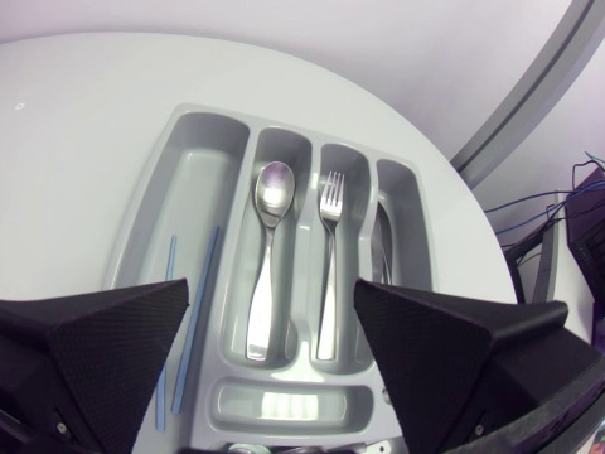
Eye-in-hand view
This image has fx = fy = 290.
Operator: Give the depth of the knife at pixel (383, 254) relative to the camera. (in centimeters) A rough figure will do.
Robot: 31 centimeters.
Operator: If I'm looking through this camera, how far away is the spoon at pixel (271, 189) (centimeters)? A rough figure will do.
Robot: 29 centimeters.
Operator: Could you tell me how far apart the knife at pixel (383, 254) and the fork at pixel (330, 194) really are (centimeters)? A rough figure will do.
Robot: 9 centimeters.
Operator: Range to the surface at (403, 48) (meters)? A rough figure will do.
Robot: 0.49 meters.
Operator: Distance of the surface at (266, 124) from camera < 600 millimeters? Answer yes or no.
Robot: Yes.
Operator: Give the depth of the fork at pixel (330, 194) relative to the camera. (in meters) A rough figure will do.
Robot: 0.32 meters.
